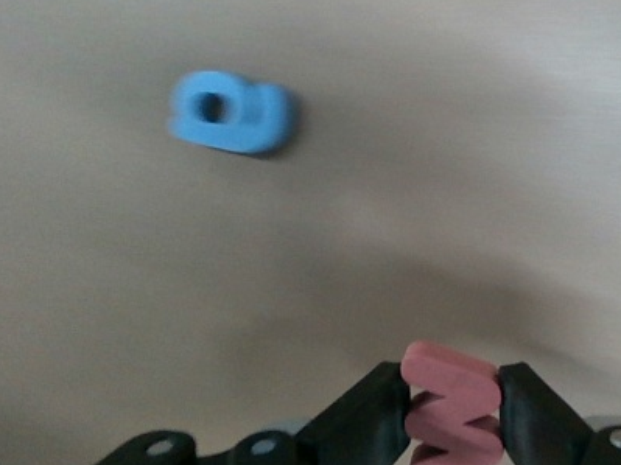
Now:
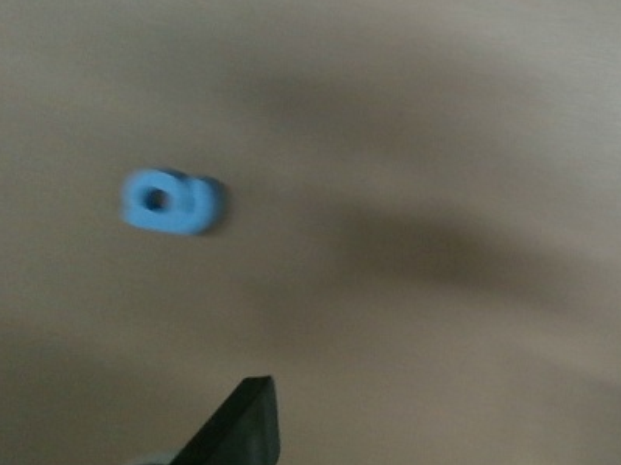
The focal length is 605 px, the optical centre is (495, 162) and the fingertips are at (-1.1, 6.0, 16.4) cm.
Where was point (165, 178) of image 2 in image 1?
[226, 82]
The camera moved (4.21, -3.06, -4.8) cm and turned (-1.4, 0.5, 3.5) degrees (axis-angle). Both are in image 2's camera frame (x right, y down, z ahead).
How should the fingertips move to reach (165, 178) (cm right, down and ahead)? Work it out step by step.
Same point in image 1: (226, 82)
Lens distortion: small
With the camera's turn undone = (226, 82) rotated by (1.4, -0.5, -3.5) degrees = (214, 83)
Shift in y = 83 - 178 = -95 px
Pixels from centre = 83 - 162 = -79 px
Depth = (focal length · move down - pixels from centre · move ahead) / shift = (605 · (-3.06) - (-79) · (-4.8)) / (-95) = (-1851.3 - 379.2) / (-95) = -2230.5 / (-95) = 23.5 cm
Right of the camera ≈ -13.0 cm
Down from the camera ≈ 0.6 cm
From the fingertips = (right, down, depth) - fingertips = (-13.0, 0.6, 23.5) - (-1.1, 6.0, 16.4) = (-11.9, -5.4, 7.1) cm
Between the fingers? no
